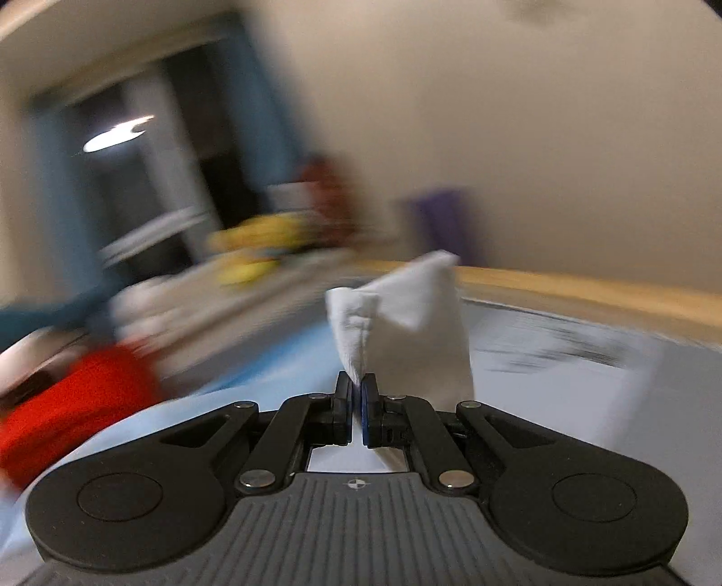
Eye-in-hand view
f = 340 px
- larger camera distance the white garment at <406, 324> or the wooden bed rail at <586, 289>: The wooden bed rail.
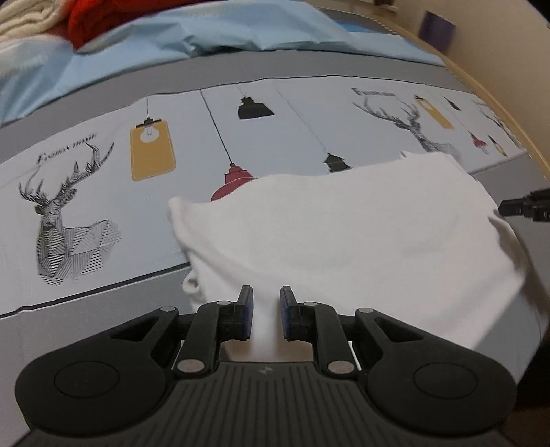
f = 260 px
- larger camera distance the surface at <147, 25> or the white garment at <343, 234>: The surface at <147, 25>.
